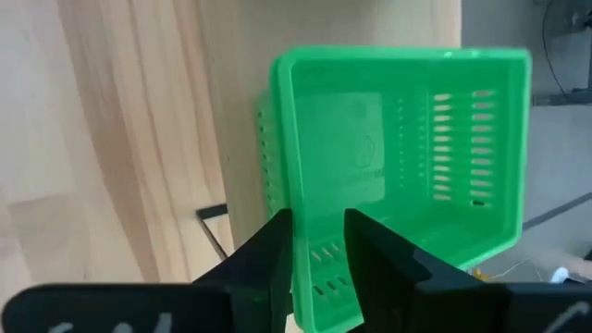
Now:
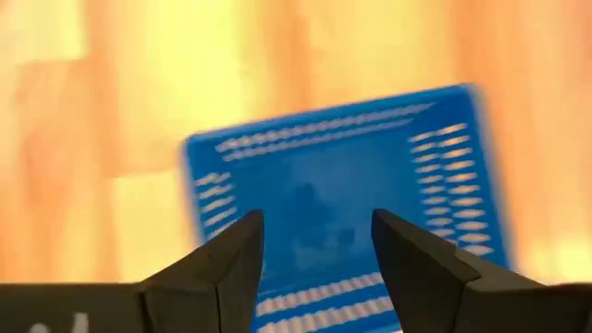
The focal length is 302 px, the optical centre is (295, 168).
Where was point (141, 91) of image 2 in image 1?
out of view
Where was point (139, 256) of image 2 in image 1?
out of view
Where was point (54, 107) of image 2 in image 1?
out of view
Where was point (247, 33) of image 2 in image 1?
out of view
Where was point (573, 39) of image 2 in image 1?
[185, 13]
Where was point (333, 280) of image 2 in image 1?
out of view
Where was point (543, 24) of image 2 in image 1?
out of view
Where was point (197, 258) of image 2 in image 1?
on the gripper
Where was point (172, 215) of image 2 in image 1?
out of view
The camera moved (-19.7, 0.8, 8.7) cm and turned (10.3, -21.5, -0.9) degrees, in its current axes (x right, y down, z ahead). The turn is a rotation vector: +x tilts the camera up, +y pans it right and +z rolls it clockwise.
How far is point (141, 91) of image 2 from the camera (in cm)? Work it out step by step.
Same point in image 1: out of view, so can't triangulate
Estimated depth ≈ 19.2 cm
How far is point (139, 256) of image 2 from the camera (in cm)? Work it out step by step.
Same point in image 1: out of view, so can't triangulate
Estimated depth ≈ 18.6 cm
